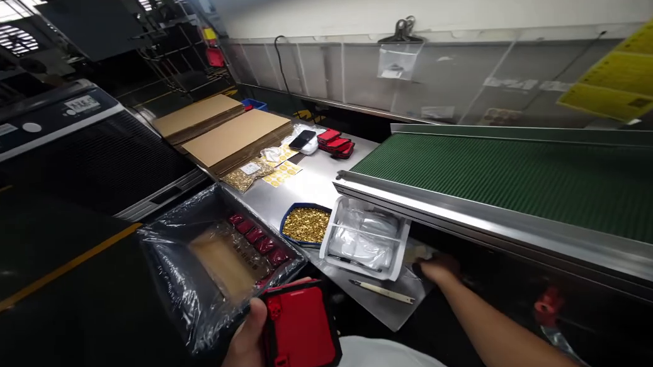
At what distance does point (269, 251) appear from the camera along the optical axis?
78.9 cm

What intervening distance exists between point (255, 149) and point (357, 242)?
0.68 meters

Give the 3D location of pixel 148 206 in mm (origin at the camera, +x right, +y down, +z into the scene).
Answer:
(-1123, 192, 1065)

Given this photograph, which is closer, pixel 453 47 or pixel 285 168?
pixel 453 47

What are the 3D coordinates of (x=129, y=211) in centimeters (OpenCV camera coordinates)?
(-120.3, 23.0, 101.3)

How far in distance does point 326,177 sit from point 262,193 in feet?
1.01

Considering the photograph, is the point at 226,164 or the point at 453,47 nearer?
the point at 453,47

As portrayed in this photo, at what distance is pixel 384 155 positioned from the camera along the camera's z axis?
0.67 meters

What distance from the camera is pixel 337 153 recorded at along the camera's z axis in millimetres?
880

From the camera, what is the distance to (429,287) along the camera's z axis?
57.7cm

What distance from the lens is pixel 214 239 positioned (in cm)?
85.3

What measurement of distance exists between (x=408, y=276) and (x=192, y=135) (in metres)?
1.25

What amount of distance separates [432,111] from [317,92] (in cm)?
50.7

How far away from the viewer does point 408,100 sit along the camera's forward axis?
0.72 meters

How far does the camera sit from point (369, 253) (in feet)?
1.97

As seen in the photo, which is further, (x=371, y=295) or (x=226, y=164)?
(x=226, y=164)

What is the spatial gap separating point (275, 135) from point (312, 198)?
45.6cm

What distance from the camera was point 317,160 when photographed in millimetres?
942

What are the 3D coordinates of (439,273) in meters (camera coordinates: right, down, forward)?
(0.239, 0.259, 0.484)

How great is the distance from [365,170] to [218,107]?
1.02 meters

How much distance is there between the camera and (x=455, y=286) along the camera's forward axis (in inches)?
16.92
